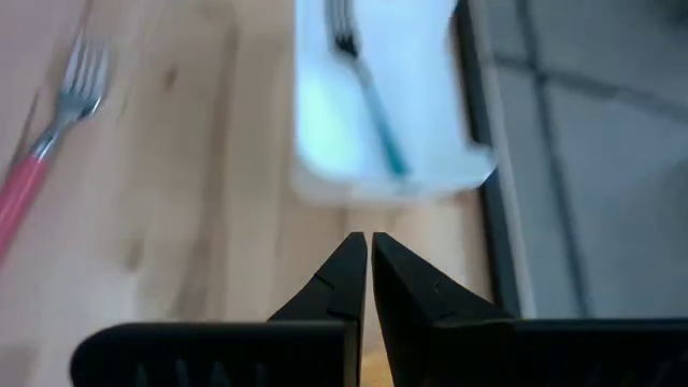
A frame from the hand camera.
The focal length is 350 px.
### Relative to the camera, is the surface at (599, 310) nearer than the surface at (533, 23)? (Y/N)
Y

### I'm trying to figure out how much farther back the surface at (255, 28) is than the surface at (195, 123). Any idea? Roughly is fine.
The gap is 5 centimeters.

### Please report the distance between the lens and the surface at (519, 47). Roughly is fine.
Close to 180 centimeters.

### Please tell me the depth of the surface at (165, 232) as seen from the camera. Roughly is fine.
Somewhere near 24 centimeters.

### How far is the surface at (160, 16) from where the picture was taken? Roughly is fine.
It's 30 centimeters away.

